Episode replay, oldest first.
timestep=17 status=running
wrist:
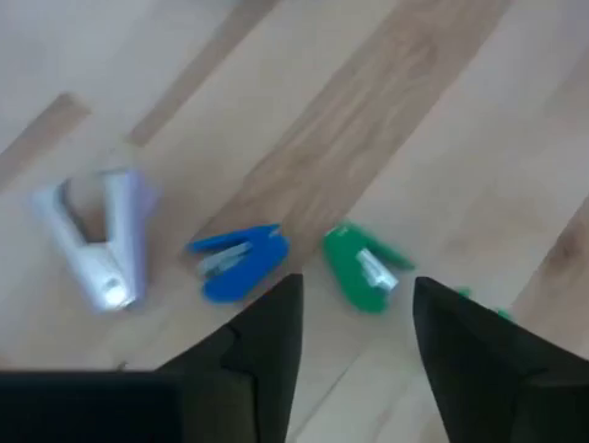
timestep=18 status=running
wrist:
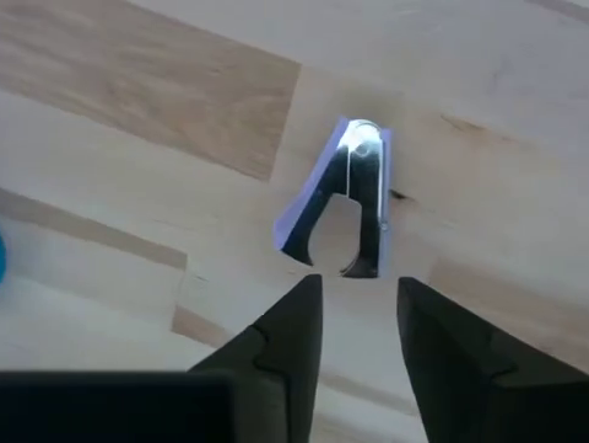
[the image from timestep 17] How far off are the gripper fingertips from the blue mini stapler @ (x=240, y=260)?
6.8 centimetres.

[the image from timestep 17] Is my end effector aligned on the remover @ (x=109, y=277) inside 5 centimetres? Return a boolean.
False

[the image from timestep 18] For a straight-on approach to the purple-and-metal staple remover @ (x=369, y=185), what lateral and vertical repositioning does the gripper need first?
Right 0.6 centimetres and up 1.8 centimetres.

